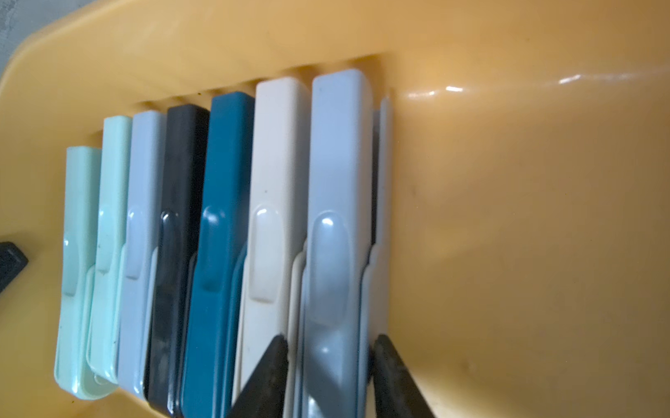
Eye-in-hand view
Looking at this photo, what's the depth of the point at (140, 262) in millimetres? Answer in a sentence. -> The picture puts the point at (140, 262) at a depth of 143 mm.
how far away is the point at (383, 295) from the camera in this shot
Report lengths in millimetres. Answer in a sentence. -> In camera coordinates, the point at (383, 295) has a depth of 105 mm.
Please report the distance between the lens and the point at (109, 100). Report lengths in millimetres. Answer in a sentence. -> The distance between the lens and the point at (109, 100) is 149 mm.
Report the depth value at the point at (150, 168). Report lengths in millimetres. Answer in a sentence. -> The point at (150, 168) appears at a camera distance of 141 mm.
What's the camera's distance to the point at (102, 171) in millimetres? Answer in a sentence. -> From where the picture was taken, the point at (102, 171) is about 158 mm away.
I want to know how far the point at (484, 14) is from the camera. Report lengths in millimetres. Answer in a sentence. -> From the look of it, the point at (484, 14) is 78 mm from the camera.
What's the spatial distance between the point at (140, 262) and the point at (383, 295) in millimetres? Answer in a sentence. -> The distance separating the point at (140, 262) and the point at (383, 295) is roughly 125 mm.
